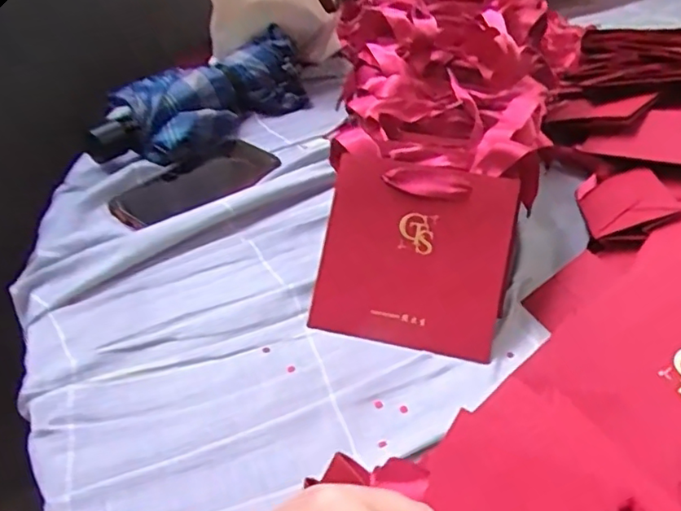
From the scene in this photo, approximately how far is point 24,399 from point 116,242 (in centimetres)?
14.5

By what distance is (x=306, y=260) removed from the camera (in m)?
0.516

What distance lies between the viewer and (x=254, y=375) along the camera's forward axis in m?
0.419

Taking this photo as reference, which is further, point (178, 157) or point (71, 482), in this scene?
point (178, 157)

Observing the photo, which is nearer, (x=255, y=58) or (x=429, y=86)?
(x=429, y=86)

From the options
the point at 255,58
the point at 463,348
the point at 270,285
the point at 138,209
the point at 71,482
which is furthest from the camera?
the point at 255,58

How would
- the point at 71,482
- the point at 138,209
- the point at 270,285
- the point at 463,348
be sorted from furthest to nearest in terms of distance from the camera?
the point at 138,209 > the point at 270,285 > the point at 463,348 > the point at 71,482

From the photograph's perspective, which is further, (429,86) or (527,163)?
(429,86)

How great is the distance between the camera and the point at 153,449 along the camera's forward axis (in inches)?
14.57

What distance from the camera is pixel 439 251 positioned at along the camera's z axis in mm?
451

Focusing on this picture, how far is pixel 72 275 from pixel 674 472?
0.431m

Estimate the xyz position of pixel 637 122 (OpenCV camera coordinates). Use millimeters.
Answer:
(301, -135, 592)

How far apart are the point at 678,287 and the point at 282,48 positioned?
0.506 metres

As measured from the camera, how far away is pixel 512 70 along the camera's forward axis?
0.514 metres

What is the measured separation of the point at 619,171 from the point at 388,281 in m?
0.318

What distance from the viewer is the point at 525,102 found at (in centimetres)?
45.9

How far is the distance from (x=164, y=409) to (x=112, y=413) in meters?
0.033

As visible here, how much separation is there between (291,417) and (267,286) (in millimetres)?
130

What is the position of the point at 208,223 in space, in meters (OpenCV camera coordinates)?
(-0.118, -0.029, 0.525)

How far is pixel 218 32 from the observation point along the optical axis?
0.750 m

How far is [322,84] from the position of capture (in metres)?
0.745

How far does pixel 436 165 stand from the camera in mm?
465

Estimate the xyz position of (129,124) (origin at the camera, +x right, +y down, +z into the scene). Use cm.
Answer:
(-21.0, -13.0, 58.0)
